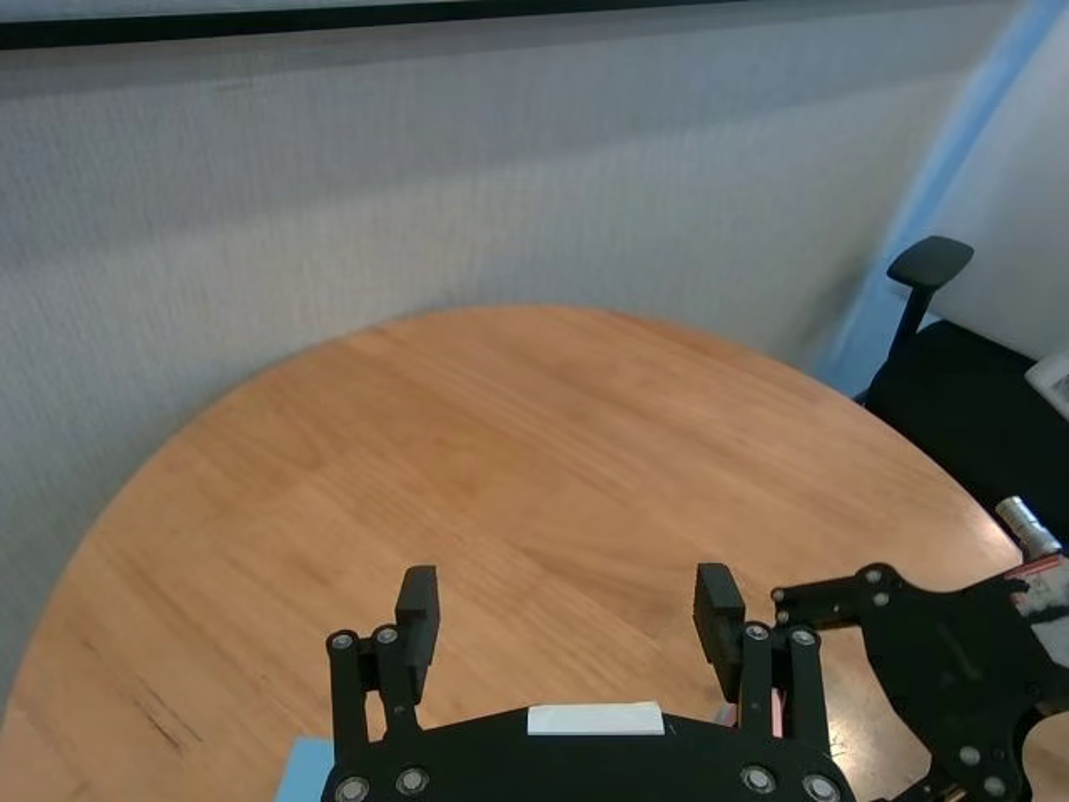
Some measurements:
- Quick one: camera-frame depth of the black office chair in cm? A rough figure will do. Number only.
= 110
